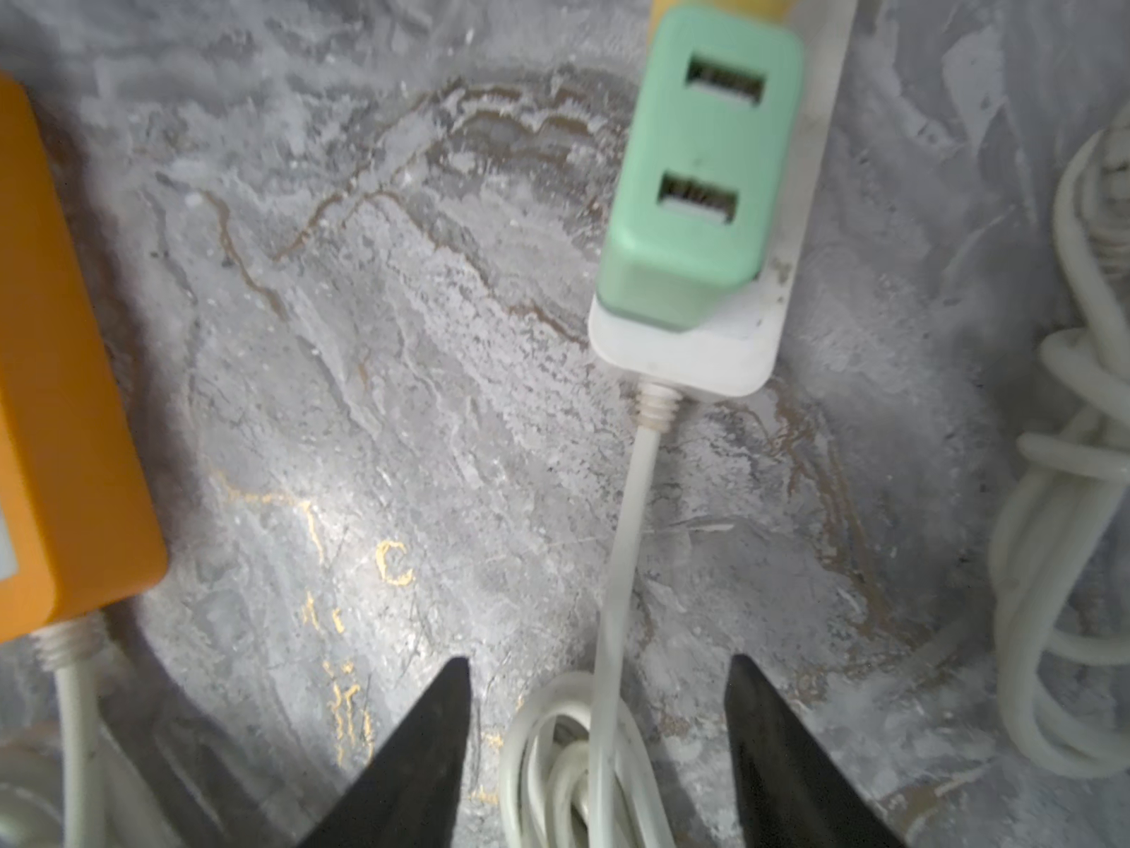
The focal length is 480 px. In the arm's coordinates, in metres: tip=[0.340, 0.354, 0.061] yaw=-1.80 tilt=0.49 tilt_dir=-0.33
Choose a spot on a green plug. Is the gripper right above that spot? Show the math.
Green plug: at (720, 92)
Spot straight below the gripper: (599, 595)
Gap right in the image ≈ 0.016 m
Gap up in the image ≈ 0.098 m
Image right, in the arm's axes = (cos(yaw), sin(yaw)) = (cos(-1.80), sin(-1.80)) = (-0.227, -0.974)
Image up, in the arm's axes = (-sin(yaw), cos(yaw)) = (0.974, -0.227)
Move = gap right × image right + gap up × image up = 0.016 × (-0.227, -0.974) + 0.098 × (0.974, -0.227) = (0.092, -0.038) m
Goal = tip + move = (0.340, 0.354) + (0.092, -0.038) = (0.432, 0.316) m
Distance to move = √(0.092² + (-0.038)²) = 0.100 m
Lined up (within 0.02 m)? 0.100 ≥ 0.02, so no
